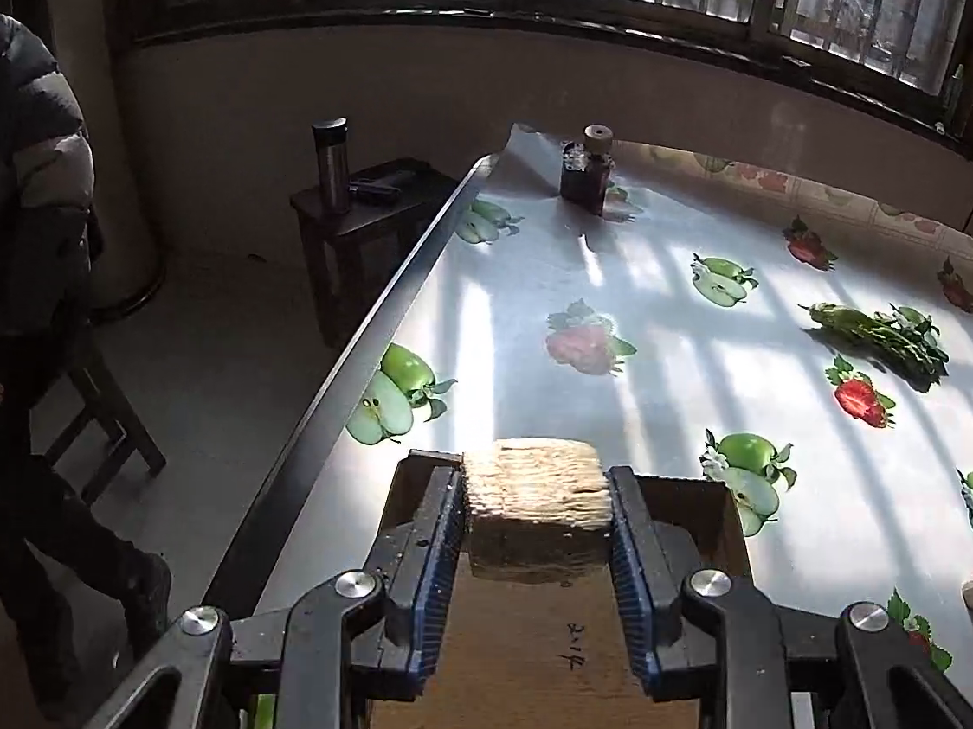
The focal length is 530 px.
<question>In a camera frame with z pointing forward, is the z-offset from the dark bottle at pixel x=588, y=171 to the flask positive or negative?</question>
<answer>positive</answer>
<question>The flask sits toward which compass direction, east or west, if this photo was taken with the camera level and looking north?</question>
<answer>west</answer>
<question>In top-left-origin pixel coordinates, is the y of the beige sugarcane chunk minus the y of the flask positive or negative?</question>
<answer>positive</answer>
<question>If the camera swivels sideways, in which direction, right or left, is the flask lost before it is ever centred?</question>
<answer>right</answer>
